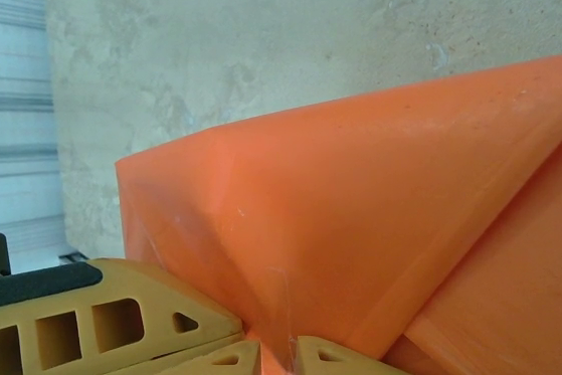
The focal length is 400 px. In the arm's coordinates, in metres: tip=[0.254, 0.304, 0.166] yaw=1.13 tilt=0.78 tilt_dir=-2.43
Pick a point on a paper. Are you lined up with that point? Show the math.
Paper: pixel (361, 207)
Going straight down, the gripper lands at: (285, 353)
Offset right in the picture ≈ 0.021 m
Offset up in the picture ≈ 0.038 m
Picture right, in the arm's axes = (cos(yaw), sin(yaw)) = (cos(1.13), sin(1.13)) = (0.427, 0.904)
Picture up, in the arm's axes = (-sin(yaw), cos(yaw)) = (-0.904, 0.427)
Move = offset right × picture right + offset up × picture up = 0.021 × (0.427, 0.904) + 0.038 × (-0.904, 0.427) = (-0.025, 0.035) m
Goal = tip + move = (0.254, 0.304) + (-0.025, 0.035) = (0.229, 0.339) m
Length of the move = √((-0.025)² + 0.035²) = 0.043 m
Lined up (within 0.02 m)? 0.043 ≥ 0.02, so no
